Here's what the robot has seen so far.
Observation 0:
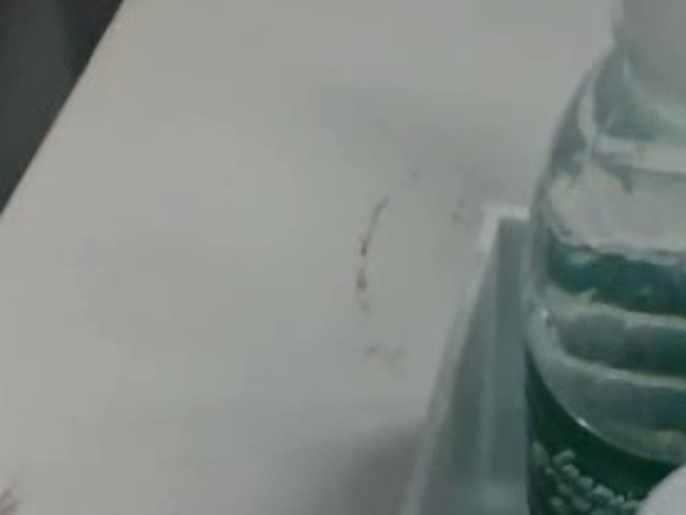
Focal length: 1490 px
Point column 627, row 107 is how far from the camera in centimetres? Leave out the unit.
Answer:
21.9
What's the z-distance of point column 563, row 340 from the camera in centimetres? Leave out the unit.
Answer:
25.0
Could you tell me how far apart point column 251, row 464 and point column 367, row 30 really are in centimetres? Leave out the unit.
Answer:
15.7
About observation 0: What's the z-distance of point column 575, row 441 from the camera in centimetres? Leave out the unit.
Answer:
26.0
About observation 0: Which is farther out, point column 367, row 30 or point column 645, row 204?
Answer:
point column 367, row 30
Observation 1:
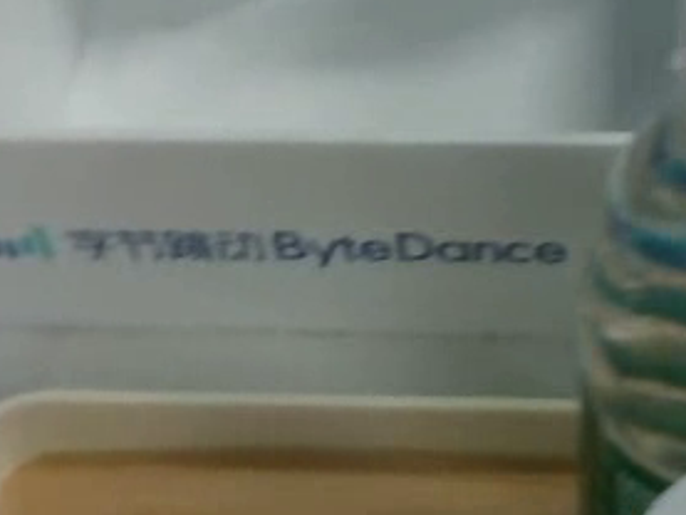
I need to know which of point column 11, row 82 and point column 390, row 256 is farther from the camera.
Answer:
point column 11, row 82
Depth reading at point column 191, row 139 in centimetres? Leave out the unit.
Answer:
35.8
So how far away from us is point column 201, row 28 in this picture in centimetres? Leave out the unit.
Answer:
49.0
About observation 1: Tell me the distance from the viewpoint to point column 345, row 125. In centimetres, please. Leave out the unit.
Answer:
45.7
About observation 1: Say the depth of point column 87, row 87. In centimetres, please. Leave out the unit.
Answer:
48.4
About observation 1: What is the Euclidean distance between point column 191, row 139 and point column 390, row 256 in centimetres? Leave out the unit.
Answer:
5.9
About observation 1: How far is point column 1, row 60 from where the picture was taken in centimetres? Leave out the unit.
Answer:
43.7
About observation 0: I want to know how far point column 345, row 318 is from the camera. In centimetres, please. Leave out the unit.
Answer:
40.2
